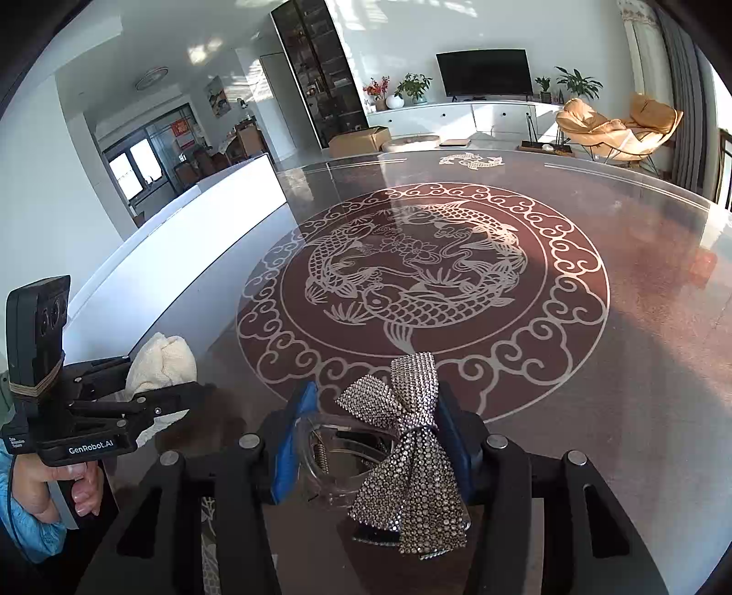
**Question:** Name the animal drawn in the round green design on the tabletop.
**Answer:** Fish, but the design is reddish-brown, not green.

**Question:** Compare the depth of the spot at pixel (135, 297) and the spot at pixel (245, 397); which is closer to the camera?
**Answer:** spot at pixel (245, 397)

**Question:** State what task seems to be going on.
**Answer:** Gripping a sparkly bow hair accessory.

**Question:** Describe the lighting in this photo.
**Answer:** Bright sunlight fills the room and reflects off the glossy tabletop.

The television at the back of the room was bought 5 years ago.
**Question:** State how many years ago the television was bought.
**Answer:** The television was bought 5 years ago.

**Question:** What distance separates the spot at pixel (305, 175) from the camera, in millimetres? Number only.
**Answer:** 597

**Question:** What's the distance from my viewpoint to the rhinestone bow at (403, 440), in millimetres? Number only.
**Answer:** 94

